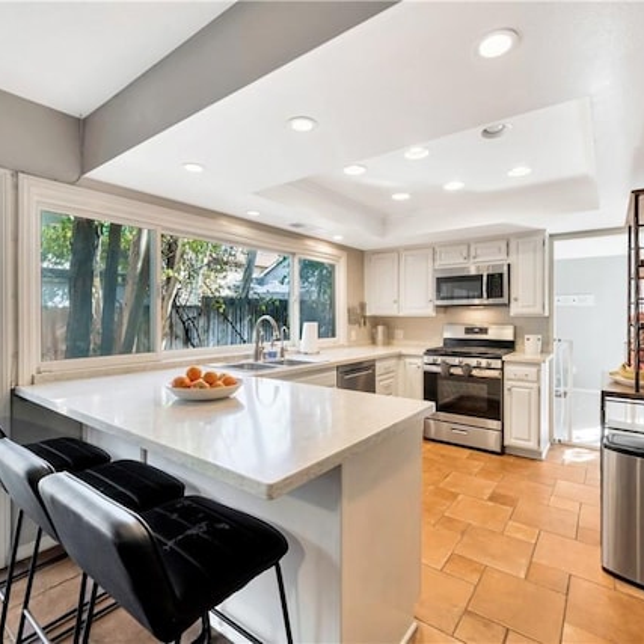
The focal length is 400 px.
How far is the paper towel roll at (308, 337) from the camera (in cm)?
401.6
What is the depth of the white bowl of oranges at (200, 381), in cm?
185.7
